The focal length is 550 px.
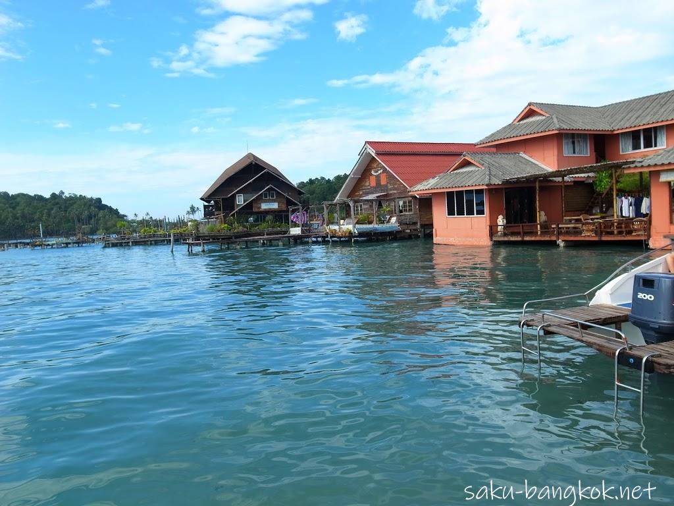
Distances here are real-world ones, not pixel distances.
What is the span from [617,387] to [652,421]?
19.0 inches

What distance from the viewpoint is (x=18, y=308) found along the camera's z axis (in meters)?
18.0

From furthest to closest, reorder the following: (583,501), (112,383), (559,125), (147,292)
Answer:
(559,125) > (147,292) > (112,383) > (583,501)

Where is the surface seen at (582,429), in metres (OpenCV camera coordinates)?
(2.69, 1.93, 6.06)

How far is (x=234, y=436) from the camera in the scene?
6.37 m

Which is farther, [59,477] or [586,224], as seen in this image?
[586,224]

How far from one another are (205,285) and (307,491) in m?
16.8

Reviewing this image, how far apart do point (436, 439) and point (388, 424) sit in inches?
24.8

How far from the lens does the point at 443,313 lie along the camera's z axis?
12.6 m

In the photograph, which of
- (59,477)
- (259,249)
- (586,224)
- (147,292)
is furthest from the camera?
(259,249)

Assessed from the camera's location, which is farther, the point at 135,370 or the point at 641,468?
the point at 135,370

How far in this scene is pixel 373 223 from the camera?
44031 mm

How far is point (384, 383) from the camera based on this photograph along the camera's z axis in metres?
7.83

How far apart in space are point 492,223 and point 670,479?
26.6m

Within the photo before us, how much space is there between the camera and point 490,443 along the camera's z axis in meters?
5.84

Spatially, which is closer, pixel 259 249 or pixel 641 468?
pixel 641 468

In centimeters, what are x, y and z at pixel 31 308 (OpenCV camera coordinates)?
(-967, 176, 1755)

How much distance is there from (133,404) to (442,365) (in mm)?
4525

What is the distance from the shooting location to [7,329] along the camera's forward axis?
14008 mm

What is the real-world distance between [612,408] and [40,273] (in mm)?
33252

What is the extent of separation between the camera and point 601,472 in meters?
5.17

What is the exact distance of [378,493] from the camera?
16.4 ft

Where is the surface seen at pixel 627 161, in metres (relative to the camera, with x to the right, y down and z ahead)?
(12.70, -4.01, 24.20)
